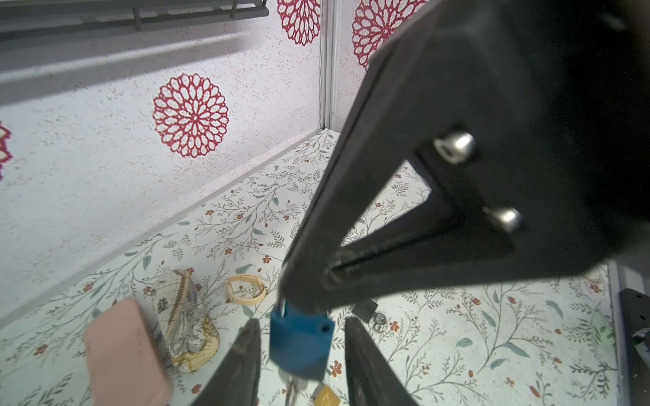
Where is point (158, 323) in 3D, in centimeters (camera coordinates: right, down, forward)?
(-21.0, 16.4, 32.4)

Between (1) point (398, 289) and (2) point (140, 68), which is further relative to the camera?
(2) point (140, 68)

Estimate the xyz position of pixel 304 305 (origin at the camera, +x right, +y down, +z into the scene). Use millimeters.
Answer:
(0, 33, 78)

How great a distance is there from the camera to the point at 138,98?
16.73 inches

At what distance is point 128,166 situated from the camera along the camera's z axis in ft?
1.494

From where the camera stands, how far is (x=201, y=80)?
0.494m

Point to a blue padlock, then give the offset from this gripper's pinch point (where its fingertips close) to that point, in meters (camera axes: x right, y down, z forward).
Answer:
(299, 342), offset (-0.002, -0.001, -0.009)

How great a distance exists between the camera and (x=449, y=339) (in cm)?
32.7

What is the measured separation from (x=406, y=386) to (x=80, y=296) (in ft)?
1.753

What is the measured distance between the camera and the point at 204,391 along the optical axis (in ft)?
0.202

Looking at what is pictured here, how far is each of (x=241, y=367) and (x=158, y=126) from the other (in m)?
0.526

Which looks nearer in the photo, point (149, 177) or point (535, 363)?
point (535, 363)

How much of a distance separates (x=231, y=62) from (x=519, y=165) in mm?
602

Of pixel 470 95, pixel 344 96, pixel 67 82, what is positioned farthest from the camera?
pixel 344 96

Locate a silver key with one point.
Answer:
(292, 385)

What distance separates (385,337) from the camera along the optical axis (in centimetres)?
33.1

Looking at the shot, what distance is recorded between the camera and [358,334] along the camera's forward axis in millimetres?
80

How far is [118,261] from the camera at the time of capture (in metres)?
0.443

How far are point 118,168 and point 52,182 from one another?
0.093 metres
